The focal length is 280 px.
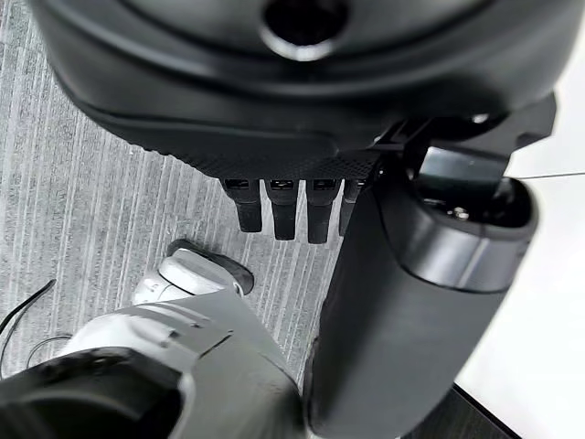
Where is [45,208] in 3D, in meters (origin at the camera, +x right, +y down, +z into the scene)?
(-0.499, -0.040, 0.530)

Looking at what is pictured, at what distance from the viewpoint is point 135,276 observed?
0.579m

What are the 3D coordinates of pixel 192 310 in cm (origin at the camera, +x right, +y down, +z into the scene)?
(-5.5, 3.9, 13.6)

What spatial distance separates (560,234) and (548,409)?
26.1 cm

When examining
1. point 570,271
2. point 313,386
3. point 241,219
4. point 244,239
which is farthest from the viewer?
point 244,239

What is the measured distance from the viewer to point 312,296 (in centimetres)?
64.7

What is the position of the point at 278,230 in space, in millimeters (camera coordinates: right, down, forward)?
(-19, 1, 189)

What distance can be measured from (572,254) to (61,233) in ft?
2.916

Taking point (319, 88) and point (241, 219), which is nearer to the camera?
point (319, 88)

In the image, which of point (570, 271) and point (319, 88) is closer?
point (319, 88)

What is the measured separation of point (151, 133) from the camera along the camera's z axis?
0.219 ft

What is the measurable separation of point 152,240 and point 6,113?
0.332m

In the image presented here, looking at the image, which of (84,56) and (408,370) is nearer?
(84,56)

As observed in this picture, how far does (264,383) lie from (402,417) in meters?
0.051

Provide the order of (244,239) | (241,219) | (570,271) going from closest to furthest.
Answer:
(241,219) → (570,271) → (244,239)

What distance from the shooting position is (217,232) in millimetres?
587

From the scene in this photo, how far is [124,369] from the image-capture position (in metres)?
0.066

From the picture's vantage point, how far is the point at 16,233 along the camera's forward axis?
530 millimetres

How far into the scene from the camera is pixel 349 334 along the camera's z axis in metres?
0.077

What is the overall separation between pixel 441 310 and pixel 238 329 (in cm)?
9.7

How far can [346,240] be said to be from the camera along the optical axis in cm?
7.6

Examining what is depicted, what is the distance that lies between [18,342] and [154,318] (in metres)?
0.720

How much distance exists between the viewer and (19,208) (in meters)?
0.523
